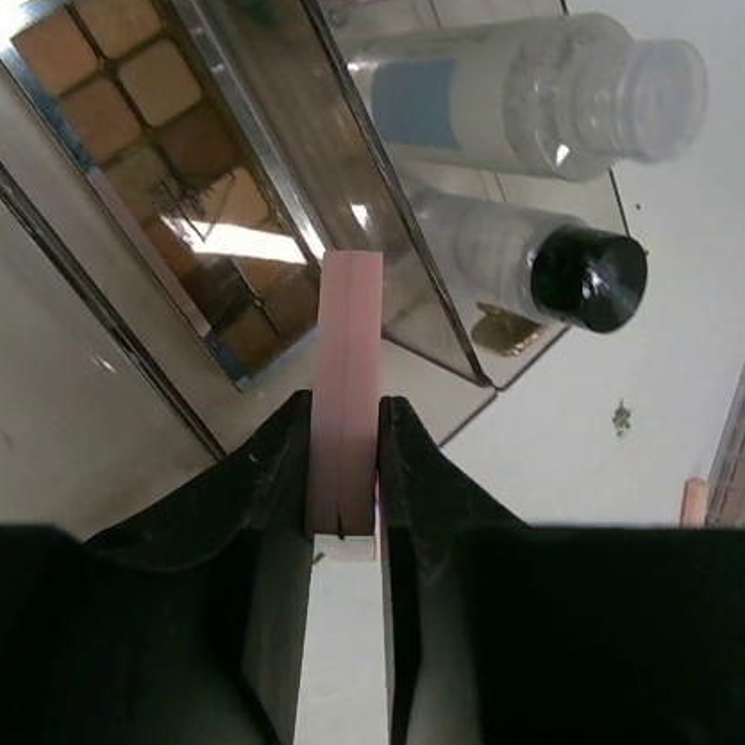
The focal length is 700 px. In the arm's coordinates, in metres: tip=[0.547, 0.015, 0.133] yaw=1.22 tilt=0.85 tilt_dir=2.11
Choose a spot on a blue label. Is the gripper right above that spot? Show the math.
Blue label: pixel (410, 92)
Going straight down, the gripper lands at: (187, 320)
Gap right in the image ~ 0.052 m
Gap up in the image ~ 0.068 m
Image right, in the arm's axes = (cos(yaw), sin(yaw)) = (cos(1.22), sin(1.22)) = (0.344, 0.939)
Image up, in the arm's axes = (-sin(yaw), cos(yaw)) = (-0.939, 0.344)
Move = gap right * image right + gap up * image up = 0.052 * (0.344, 0.939) + 0.068 * (-0.939, 0.344) = (-0.046, 0.072) m
Target = tip + move = (0.547, 0.015) + (-0.046, 0.072) = (0.501, 0.087) m
Distance to move = sqrt((-0.046)**2 + 0.072**2) = 0.085 m
Lined up (within 0.02 m)? 0.085 >= 0.02, so no
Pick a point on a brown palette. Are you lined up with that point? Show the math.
Brown palette: pixel (113, 56)
Going straight down, the gripper lands at: (187, 320)
Gap right in the image ~ -0.017 m
Gap up in the image ~ 0.077 m
Image right, in the arm's axes = (cos(yaw), sin(yaw)) = (cos(1.22), sin(1.22)) = (0.344, 0.939)
Image up, in the arm's axes = (-sin(yaw), cos(yaw)) = (-0.939, 0.344)
Move = gap right * image right + gap up * image up = -0.017 * (0.344, 0.939) + 0.077 * (-0.939, 0.344) = (-0.078, 0.011) m
Target = tip + move = (0.547, 0.015) + (-0.078, 0.011) = (0.469, 0.026) m
Distance to move = sqrt((-0.078)**2 + 0.011**2) = 0.079 m
Lined up (within 0.02 m)? 0.079 >= 0.02, so no
